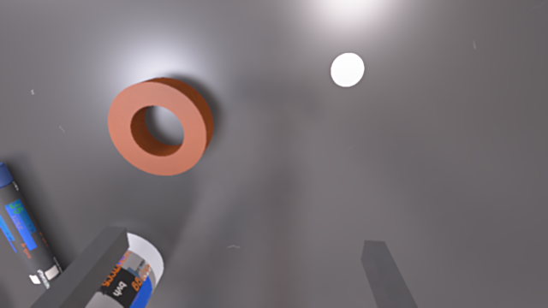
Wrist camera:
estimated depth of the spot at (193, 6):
15.6cm
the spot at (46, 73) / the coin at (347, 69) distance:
18.4cm
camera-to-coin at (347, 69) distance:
16.5cm
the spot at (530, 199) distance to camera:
19.7cm
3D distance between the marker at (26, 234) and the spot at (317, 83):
23.5cm
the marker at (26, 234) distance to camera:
20.6cm
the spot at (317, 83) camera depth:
17.0cm
